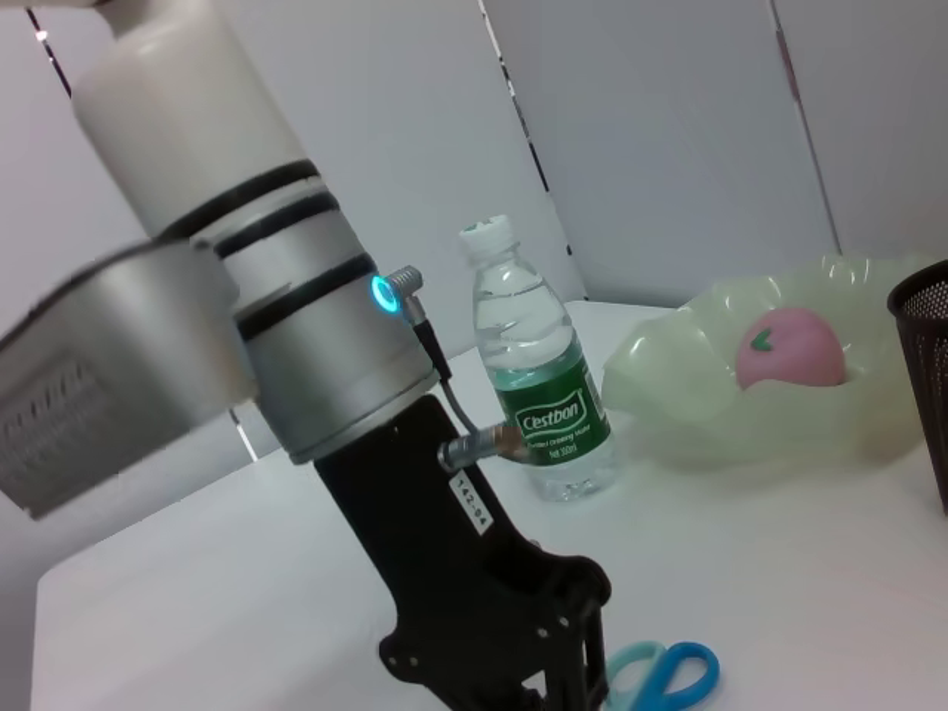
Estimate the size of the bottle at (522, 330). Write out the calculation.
Actual span ≈ 17.9 cm
Edges: (480, 222), (586, 494)
Span in the image = √((586 - 480)² + (494 - 222)²) = 292 px
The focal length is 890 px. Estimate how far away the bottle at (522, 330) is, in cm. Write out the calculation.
Depth = focal length × actual span / span in the image = 890 × 17.9 / 292 = 54.6 cm
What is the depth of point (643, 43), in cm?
72.4
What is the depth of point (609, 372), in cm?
58.8
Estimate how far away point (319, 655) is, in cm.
50.1
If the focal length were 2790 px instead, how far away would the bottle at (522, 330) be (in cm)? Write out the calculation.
Depth = focal length × actual span / span in the image = 2790 × 17.9 / 292 = 171.0 cm
